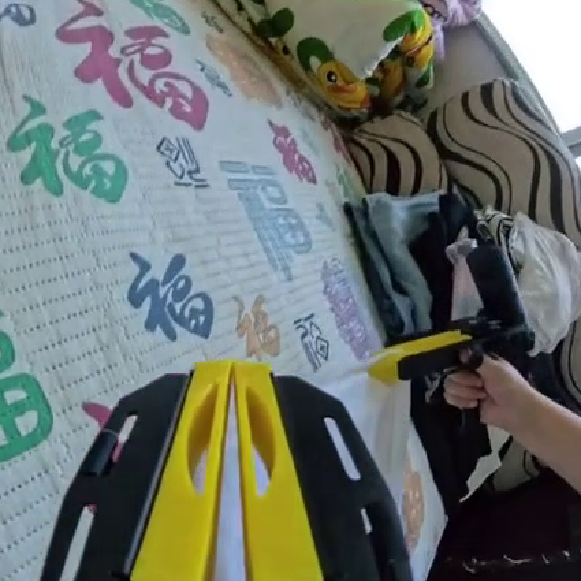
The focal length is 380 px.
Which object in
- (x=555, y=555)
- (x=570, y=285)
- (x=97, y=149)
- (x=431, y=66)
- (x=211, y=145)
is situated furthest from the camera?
(x=431, y=66)

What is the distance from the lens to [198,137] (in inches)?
17.59

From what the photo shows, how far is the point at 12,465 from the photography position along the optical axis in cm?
16.4

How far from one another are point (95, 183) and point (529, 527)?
3.510ft

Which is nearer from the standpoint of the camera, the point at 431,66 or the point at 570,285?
the point at 570,285

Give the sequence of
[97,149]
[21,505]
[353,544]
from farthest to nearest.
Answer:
[97,149], [21,505], [353,544]

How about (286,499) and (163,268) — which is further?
(163,268)

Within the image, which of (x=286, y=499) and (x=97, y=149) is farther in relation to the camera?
(x=97, y=149)

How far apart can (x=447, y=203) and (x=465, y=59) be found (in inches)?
25.76

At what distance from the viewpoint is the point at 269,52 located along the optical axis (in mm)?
851

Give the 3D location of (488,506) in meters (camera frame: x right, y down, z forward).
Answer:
(0.561, 0.552, 0.868)

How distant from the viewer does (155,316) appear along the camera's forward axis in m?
0.291

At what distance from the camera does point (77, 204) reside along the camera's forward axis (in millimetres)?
269

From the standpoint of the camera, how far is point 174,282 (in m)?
0.322

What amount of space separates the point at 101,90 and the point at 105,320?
0.836 ft

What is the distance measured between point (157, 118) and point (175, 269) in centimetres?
19.5

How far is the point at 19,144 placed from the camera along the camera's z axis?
245 millimetres

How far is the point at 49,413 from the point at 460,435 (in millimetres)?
791

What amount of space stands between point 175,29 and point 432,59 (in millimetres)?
728

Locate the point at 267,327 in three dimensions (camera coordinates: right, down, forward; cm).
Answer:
(-2.4, 3.8, 40.3)

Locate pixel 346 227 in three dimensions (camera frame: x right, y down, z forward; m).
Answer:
(0.110, -0.124, 0.756)

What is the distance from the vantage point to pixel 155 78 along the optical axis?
428mm

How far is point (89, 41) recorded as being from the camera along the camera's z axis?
359 mm
